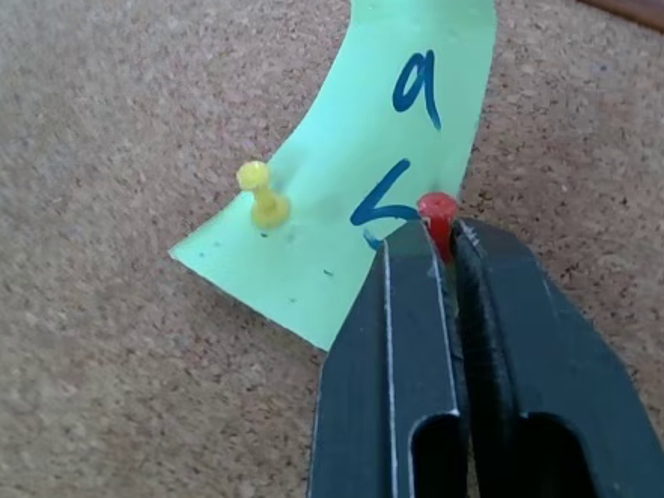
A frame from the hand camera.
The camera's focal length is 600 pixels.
Compute the depth of point (80, 423) in camera coordinates. Use inches.
~4.4 inches
How distant is the red pushpin at pixel (435, 211) from point (76, 227), in inches?
~3.2 inches
Is point (36, 236) nearer the camera than the red pushpin at pixel (435, 211), or is it the reverse?
the red pushpin at pixel (435, 211)
